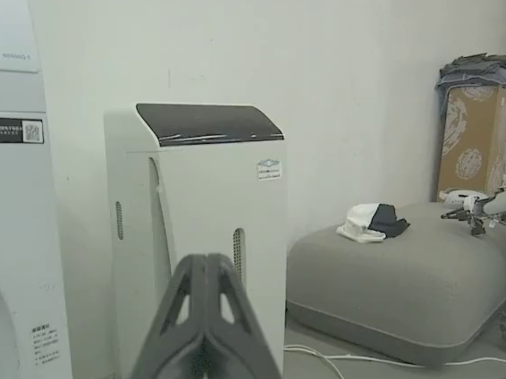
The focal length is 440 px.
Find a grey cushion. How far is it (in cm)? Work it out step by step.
Pixel: (406, 294)
Opposite edges: (301, 239), (498, 309)
Span in the image = sqrt((498 - 301)^2 + (309 - 239)^2) = 209 px
True span: about 63.9 cm
Depth = focal length * true span / span in the image = 440 * 63.9 / 209 = 134.5 cm
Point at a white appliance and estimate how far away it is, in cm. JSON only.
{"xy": [195, 155], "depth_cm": 79.2}
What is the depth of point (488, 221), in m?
1.366
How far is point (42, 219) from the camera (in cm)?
46.2
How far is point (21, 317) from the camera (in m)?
0.465
